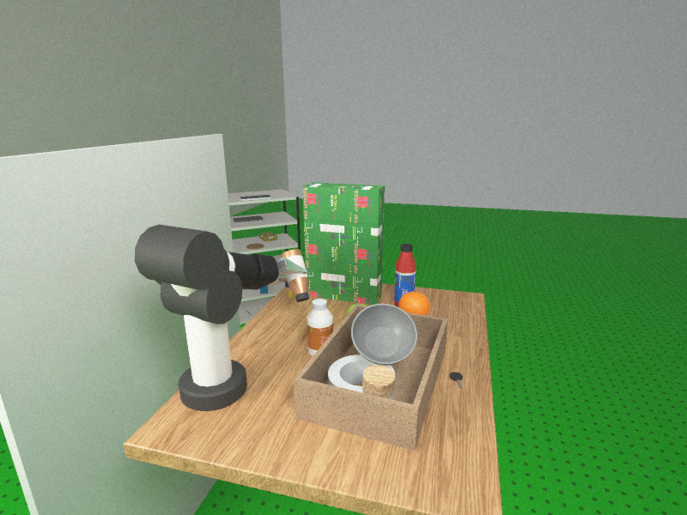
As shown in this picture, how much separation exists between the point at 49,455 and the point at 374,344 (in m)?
0.627

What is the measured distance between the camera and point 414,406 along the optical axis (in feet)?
2.052

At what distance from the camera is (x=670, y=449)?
1507mm

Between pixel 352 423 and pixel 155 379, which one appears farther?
pixel 155 379

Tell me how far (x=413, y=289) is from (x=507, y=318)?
5.173 feet

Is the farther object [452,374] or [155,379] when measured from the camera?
[155,379]

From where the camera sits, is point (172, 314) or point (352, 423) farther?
point (172, 314)

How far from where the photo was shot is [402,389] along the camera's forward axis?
2.559 ft

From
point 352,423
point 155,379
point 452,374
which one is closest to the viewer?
point 352,423

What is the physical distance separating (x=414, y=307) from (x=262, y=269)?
369mm

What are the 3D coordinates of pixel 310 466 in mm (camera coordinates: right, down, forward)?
(-47, 299, 617)

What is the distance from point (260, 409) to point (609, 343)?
2.080 m

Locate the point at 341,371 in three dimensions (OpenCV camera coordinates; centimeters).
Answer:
(-0.4, 20.1, 76.3)

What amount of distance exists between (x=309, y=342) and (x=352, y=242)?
11.89 inches

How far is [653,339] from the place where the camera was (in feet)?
7.274

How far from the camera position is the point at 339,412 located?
673mm

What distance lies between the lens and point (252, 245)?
2.378 meters

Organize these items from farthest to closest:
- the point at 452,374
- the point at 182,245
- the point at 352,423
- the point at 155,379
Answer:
the point at 155,379 → the point at 452,374 → the point at 352,423 → the point at 182,245

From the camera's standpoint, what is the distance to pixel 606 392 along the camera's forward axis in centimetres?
180.7

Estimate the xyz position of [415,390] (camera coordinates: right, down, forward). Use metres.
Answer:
(0.129, 0.239, 0.778)

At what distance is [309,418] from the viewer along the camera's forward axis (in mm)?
700

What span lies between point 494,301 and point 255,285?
2.112 m

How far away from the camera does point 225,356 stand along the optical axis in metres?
0.742
